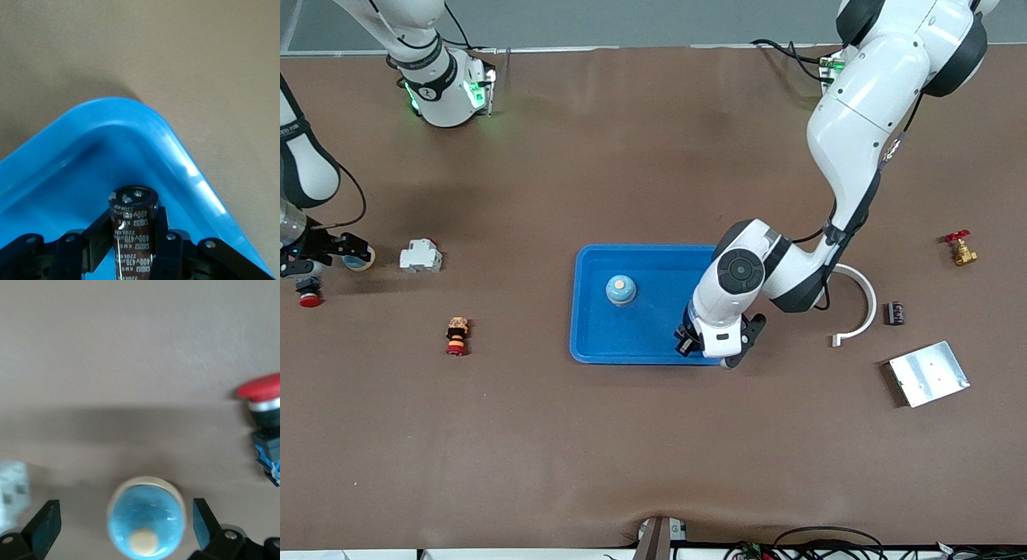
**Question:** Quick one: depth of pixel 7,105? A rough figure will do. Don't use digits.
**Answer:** fourteen centimetres

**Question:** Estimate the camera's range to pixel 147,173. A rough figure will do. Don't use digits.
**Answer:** fifteen centimetres

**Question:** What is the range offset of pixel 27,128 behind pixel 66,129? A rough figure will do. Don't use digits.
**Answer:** three centimetres

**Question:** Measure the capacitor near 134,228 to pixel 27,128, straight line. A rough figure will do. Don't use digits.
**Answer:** nine centimetres

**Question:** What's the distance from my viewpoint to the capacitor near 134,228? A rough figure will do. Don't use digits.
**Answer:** thirteen centimetres

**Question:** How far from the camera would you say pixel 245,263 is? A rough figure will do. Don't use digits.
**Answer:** nine centimetres

